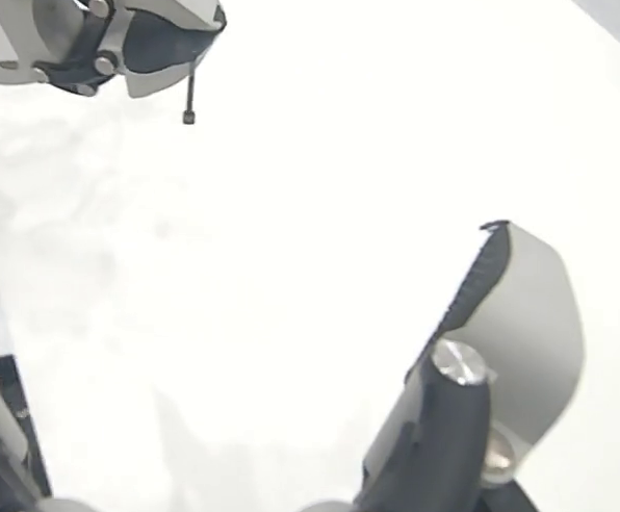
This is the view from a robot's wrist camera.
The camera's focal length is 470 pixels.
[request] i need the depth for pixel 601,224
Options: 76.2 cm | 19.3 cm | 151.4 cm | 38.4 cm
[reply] 38.4 cm
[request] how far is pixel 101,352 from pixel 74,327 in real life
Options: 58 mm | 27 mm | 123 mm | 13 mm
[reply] 27 mm
